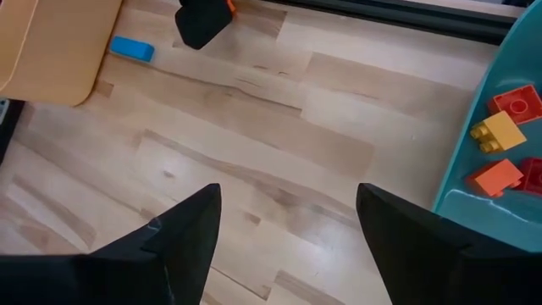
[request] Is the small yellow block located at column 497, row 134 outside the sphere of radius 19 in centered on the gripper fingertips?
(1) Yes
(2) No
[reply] 2
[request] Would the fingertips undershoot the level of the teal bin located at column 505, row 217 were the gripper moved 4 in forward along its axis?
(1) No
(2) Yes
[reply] 2
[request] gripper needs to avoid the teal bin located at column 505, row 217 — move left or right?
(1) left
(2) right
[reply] 1
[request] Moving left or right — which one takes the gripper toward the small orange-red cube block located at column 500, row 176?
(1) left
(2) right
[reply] 2
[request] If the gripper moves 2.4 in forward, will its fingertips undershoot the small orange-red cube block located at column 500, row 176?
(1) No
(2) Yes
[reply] 2
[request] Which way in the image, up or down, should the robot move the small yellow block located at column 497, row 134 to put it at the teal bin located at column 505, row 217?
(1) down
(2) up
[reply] 1
